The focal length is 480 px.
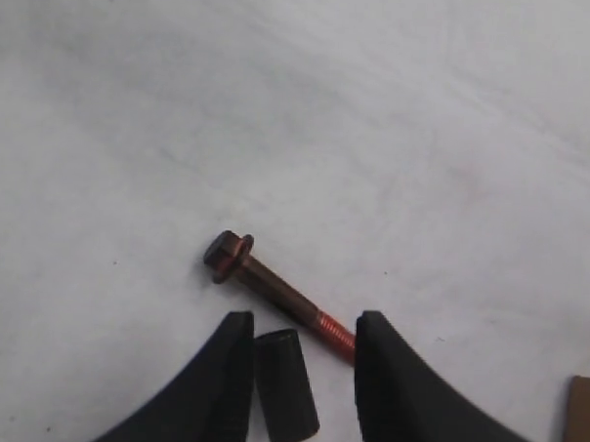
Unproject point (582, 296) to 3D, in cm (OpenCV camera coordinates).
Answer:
(14.3, 3.7, 23.9)

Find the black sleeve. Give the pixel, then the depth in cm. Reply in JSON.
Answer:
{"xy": [283, 385], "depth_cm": 16.7}

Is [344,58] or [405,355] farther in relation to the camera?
[344,58]

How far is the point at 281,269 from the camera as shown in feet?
0.613

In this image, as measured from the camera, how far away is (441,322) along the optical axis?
0.209 meters

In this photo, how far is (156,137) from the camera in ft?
0.582

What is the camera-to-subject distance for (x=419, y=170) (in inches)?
8.51

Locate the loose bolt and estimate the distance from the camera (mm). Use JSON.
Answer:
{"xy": [273, 291], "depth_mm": 175}

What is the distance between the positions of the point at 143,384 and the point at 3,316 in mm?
48

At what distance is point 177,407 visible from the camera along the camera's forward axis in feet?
0.258

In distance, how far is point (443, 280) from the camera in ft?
0.697

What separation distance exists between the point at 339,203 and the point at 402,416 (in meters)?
0.130

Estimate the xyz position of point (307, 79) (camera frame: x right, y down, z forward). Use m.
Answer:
(0.005, -0.060, 0.203)

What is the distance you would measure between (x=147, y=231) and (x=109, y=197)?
0.017 meters

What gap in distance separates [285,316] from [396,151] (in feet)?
0.289

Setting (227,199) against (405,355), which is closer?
(405,355)

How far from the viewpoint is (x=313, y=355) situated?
0.187 m

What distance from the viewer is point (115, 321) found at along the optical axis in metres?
0.164
